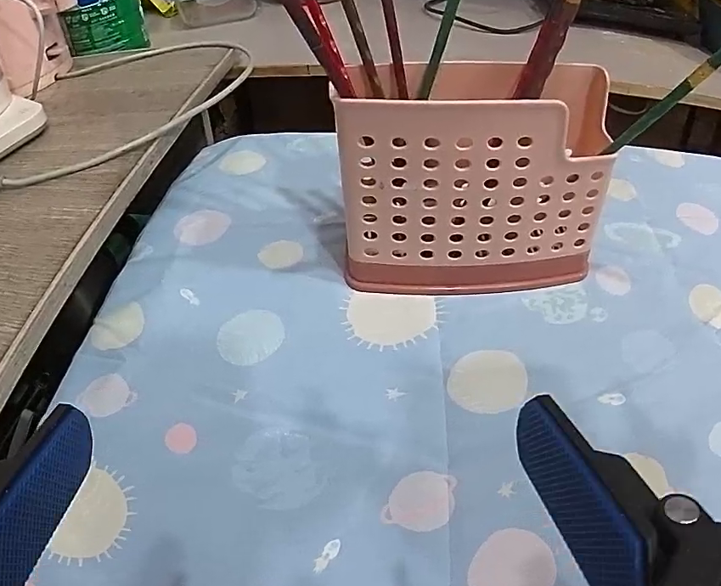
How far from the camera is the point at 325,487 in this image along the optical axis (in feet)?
0.909

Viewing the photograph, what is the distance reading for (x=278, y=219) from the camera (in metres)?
0.438

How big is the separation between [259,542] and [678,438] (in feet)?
0.847

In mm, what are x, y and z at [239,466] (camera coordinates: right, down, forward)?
(-68, 102, 285)

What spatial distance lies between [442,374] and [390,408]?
0.136 ft

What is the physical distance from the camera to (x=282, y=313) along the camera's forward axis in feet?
1.197

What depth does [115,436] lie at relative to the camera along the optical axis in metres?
0.295

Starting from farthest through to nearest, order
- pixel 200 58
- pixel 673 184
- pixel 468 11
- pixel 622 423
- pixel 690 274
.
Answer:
pixel 468 11 > pixel 200 58 > pixel 673 184 > pixel 690 274 > pixel 622 423

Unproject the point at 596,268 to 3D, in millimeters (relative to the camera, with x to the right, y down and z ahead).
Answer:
(188, -16, 386)

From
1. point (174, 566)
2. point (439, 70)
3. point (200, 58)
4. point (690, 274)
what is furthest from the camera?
point (200, 58)

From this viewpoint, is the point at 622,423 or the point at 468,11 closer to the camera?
the point at 622,423

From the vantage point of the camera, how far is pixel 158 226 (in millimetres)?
436

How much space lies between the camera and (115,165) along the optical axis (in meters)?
0.397

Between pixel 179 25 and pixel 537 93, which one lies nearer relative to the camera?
pixel 537 93

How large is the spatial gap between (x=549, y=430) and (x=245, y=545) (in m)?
0.209

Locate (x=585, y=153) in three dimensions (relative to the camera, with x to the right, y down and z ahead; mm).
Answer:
(167, -98, 349)

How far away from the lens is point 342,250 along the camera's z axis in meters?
0.409

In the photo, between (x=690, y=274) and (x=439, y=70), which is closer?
(x=439, y=70)

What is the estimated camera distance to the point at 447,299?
0.369 meters

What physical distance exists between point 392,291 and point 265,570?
0.690ft

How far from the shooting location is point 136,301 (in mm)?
373

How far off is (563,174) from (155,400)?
11.75 inches

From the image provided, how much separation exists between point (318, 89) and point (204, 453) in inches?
19.36
